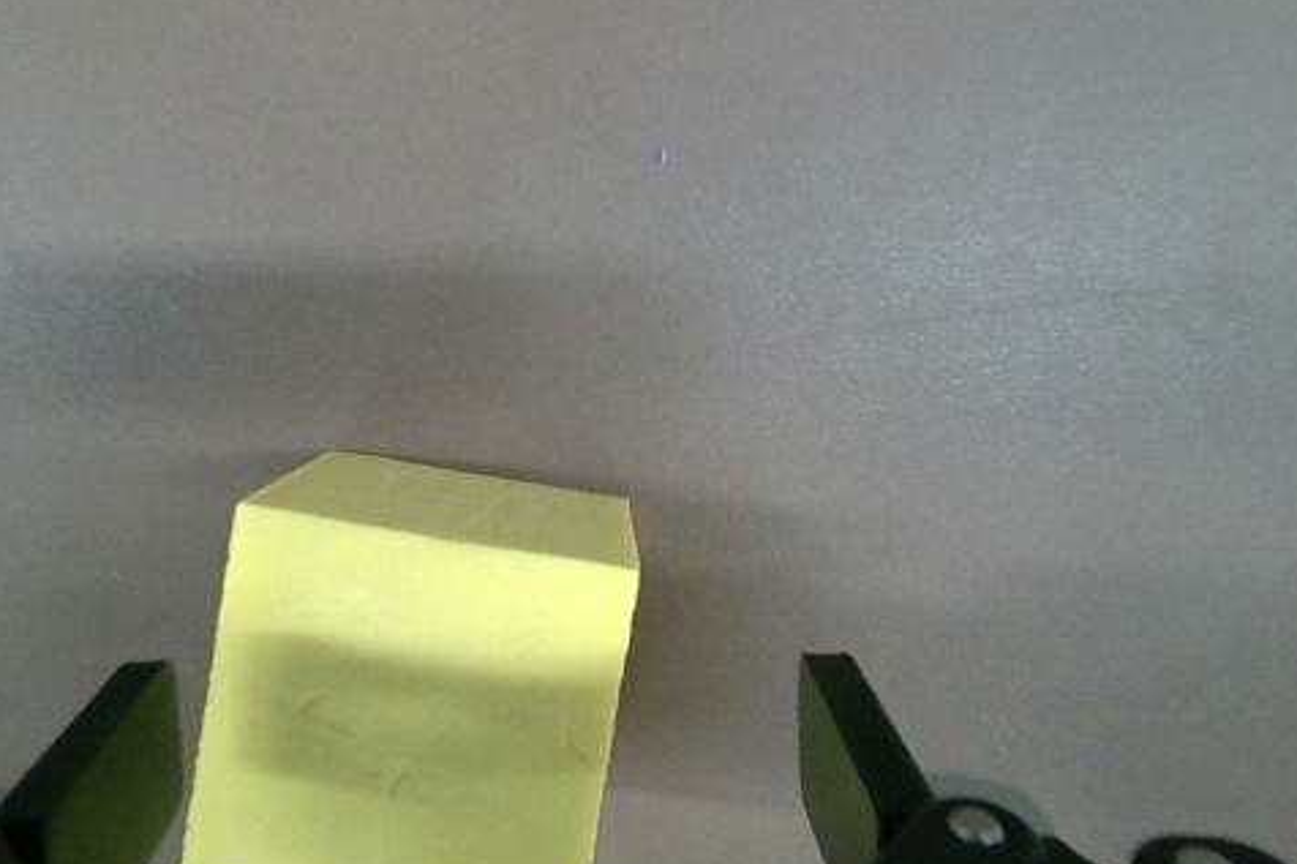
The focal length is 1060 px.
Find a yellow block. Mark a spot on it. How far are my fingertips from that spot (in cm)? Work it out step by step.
Where the fingertips would meet: pixel (490, 677), depth ≈ 16.4 cm
Yellow block: pixel (423, 630), depth ≈ 15.7 cm
Forward = object depth − fingertip depth = 15.7 − 16.4 = -0.7 cm
Right of the fingertips ≈ -1.0 cm
Down from the fingertips ≈ -0.9 cm
Straight-line distance = √(forward² + right² + down²) = √((-0.7)² + (-1.0)² + (-0.9)²) = 1.5 cm
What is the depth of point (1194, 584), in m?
0.214
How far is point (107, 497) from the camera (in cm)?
22.2
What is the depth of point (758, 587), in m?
0.217
